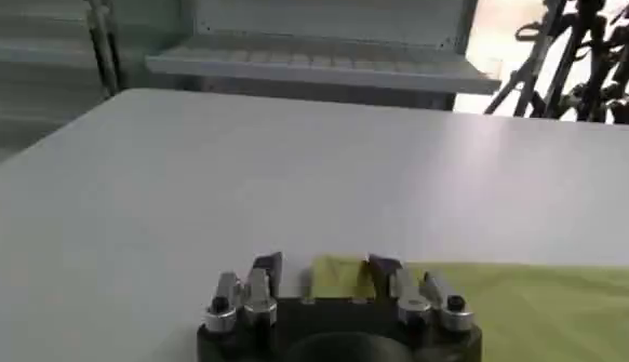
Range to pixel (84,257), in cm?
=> ~22.4 centimeters.
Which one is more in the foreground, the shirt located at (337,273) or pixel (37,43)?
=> The shirt located at (337,273).
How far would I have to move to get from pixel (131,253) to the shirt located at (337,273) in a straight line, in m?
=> ~0.135 meters.
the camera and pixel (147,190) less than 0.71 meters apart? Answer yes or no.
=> Yes.
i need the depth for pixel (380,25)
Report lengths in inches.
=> ~46.5 inches.
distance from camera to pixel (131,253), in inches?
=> ~9.1 inches.
